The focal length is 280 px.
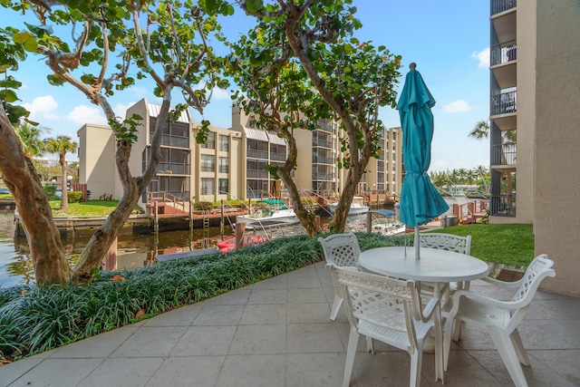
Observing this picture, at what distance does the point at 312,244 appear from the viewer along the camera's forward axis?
6352 millimetres

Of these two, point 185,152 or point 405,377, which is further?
point 185,152

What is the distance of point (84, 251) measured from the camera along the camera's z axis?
4379 mm

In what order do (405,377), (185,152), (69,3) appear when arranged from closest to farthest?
(405,377) < (69,3) < (185,152)

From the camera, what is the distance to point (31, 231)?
364 centimetres

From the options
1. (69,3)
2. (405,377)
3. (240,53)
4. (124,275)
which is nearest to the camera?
(405,377)

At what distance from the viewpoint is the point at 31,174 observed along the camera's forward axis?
3.62 meters

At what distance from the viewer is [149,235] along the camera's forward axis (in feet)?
61.7

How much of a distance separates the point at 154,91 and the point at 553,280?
779cm

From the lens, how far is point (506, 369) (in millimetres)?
2314

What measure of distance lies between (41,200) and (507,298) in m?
6.44

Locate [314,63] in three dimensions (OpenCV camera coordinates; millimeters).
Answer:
(549, -2857, 6191)

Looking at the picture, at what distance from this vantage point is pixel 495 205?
543 inches

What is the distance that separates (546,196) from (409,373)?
3545mm

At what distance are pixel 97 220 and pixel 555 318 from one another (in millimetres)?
21526

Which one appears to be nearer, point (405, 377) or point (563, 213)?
point (405, 377)

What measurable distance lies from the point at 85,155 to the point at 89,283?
1045 inches

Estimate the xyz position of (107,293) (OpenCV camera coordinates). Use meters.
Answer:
(-2.27, 1.24, 3.49)

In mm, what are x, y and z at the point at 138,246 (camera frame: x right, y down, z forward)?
(-8575, 3020, 15867)

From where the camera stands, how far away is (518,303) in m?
2.03

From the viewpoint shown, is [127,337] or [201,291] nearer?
[127,337]

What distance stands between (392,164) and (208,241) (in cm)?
3670

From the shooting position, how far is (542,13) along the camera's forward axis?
417cm
